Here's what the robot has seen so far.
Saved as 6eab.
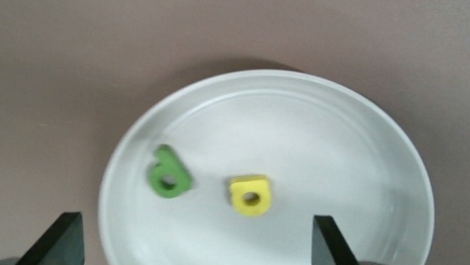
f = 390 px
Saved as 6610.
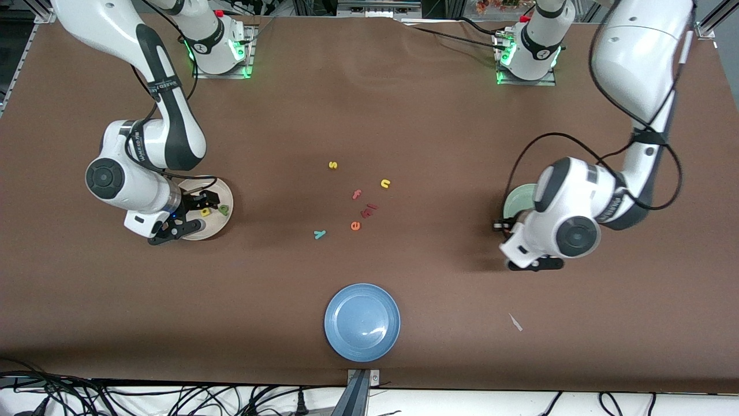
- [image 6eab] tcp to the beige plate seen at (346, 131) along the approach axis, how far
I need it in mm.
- 70 millimetres
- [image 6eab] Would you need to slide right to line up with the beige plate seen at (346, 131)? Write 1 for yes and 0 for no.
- 1
